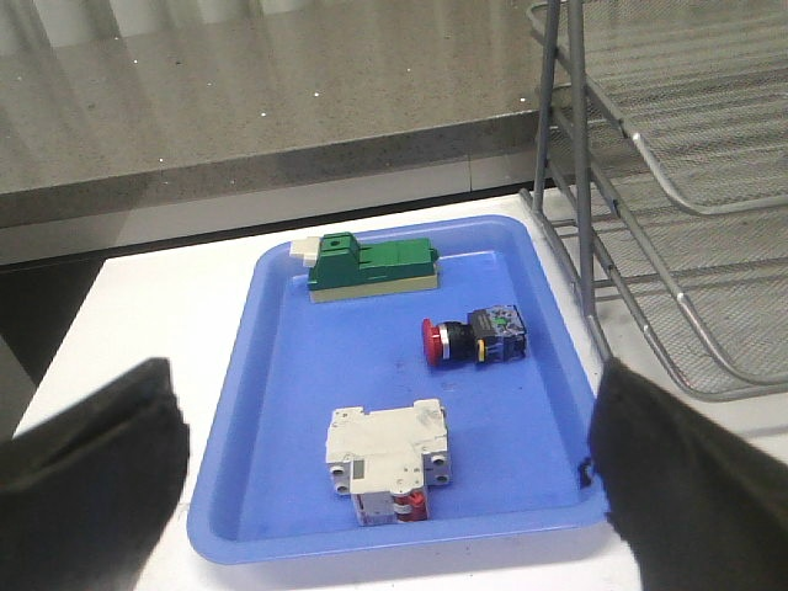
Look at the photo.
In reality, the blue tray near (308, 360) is 25 cm wide.
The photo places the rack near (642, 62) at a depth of 51 cm.
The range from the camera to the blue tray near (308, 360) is 50 cm.
